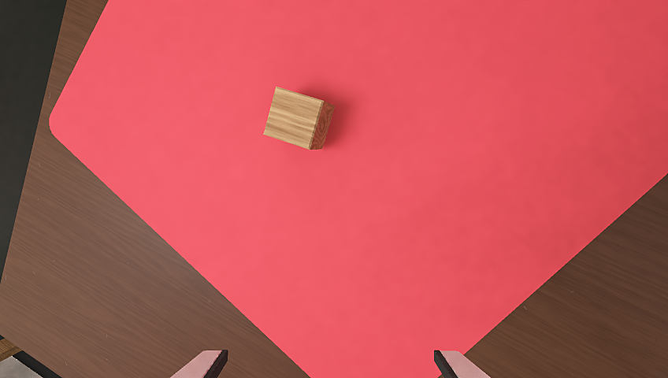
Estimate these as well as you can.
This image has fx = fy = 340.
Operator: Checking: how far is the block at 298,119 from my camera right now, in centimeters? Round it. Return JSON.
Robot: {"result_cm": 19}
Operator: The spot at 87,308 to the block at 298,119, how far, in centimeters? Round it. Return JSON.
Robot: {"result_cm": 26}
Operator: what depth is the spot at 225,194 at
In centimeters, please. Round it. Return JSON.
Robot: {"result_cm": 24}
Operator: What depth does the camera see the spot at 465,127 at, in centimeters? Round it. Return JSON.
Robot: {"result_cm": 20}
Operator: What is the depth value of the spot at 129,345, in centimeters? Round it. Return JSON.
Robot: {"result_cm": 29}
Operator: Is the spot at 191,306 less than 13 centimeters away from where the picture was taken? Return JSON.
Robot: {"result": false}
